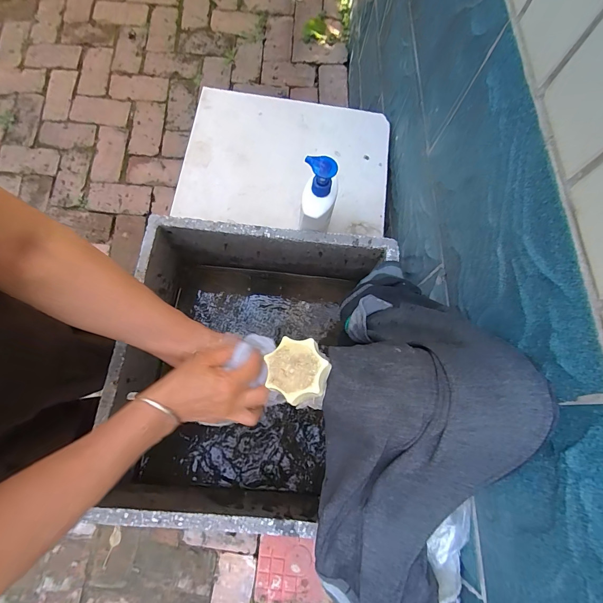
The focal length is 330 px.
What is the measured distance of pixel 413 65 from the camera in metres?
0.620

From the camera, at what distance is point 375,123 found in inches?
29.24

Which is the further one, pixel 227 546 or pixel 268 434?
pixel 227 546

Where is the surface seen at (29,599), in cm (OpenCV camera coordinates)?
(-79.2, 86.9, 94.9)

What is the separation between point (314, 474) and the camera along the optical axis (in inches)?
22.46

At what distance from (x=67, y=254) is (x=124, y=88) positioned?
1.375 metres

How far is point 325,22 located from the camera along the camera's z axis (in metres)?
1.391

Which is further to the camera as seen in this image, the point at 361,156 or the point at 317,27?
the point at 317,27

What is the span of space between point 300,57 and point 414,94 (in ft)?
3.260

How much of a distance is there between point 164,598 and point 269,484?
770 mm

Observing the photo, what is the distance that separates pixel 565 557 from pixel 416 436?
13.8cm

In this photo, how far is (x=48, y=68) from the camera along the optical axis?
1.322 m

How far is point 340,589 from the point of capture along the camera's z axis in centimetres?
38.8

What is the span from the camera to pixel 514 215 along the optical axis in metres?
0.325

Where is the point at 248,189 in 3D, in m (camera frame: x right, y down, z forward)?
(-0.111, -0.235, 0.684)

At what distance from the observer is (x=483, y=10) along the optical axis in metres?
0.396

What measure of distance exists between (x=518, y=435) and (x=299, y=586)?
1036mm

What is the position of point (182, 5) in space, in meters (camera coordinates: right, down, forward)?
(-0.494, -1.233, 1.356)

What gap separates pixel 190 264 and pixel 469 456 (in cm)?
58.3

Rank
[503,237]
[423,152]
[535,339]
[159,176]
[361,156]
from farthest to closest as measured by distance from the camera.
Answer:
[159,176] > [361,156] > [423,152] > [503,237] > [535,339]

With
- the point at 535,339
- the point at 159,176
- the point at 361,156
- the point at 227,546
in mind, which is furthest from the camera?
the point at 159,176

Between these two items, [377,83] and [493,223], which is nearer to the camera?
[493,223]

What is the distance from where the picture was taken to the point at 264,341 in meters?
0.448
